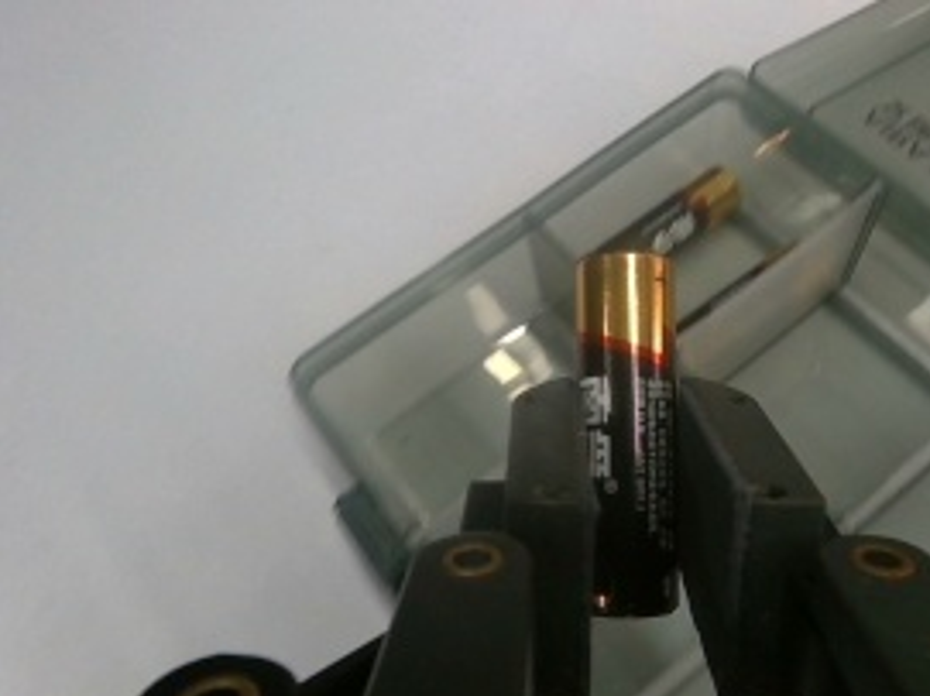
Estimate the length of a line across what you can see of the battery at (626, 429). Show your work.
Physical size: about 4.4 cm
Opposite edges: (625, 255), (629, 615)
Size in the image = sqrt((629 - 625)^2 + (615 - 255)^2) = 360 px
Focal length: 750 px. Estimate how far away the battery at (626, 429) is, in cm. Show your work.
Depth = focal length * physical size / size in the image = 750 * 4.4 / 360 = 9.2 cm
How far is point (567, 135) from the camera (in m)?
0.231
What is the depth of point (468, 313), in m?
0.186
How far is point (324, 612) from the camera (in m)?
0.179
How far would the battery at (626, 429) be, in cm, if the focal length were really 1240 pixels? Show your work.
Depth = focal length * physical size / size in the image = 1240 * 4.4 / 360 = 15.2 cm
